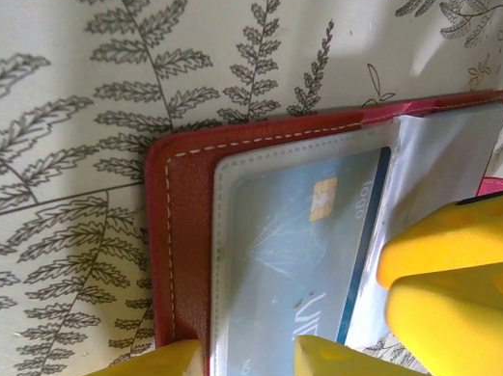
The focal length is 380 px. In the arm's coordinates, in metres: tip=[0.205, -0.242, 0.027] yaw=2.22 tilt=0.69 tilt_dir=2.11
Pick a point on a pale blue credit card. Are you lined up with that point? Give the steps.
Pale blue credit card: pixel (307, 246)
Where the gripper would land if it went straight down: (228, 336)
Offset right in the picture ≈ 0.028 m
Offset up in the picture ≈ 0.017 m
Picture right, in the arm's axes = (cos(yaw), sin(yaw)) = (cos(2.22), sin(2.22)) = (-0.605, 0.797)
Picture up, in the arm's axes = (-sin(yaw), cos(yaw)) = (-0.797, -0.605)
Move = offset right × picture right + offset up × picture up = 0.028 × (-0.605, 0.797) + 0.017 × (-0.797, -0.605) = (-0.030, 0.012) m
Goal = tip + move = (0.205, -0.242) + (-0.030, 0.012) = (0.175, -0.230) m
Distance to move = √((-0.030)² + 0.012²) = 0.032 m
Lined up (within 0.02 m)? 0.032 ≥ 0.02, so no
